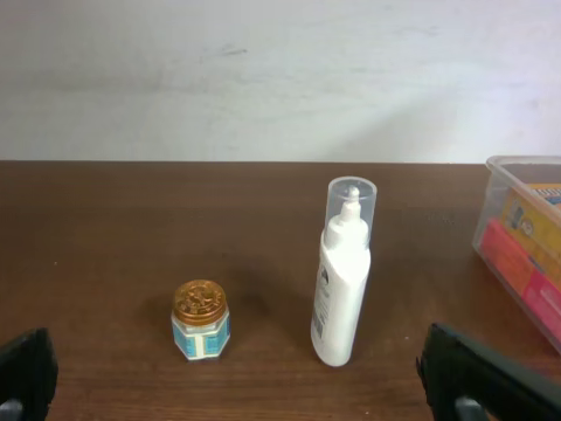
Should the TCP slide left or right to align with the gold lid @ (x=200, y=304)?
left
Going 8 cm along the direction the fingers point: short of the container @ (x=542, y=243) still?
Yes
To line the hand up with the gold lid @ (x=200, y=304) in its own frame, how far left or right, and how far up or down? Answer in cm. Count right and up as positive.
-3.0, -10.9
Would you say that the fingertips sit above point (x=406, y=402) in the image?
Yes
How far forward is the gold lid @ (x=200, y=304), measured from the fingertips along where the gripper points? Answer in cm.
14.6
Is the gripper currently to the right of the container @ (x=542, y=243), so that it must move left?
No
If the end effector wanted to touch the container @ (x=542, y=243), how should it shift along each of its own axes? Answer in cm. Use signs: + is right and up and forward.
25.2, -9.1, 20.1
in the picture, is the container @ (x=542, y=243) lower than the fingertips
No
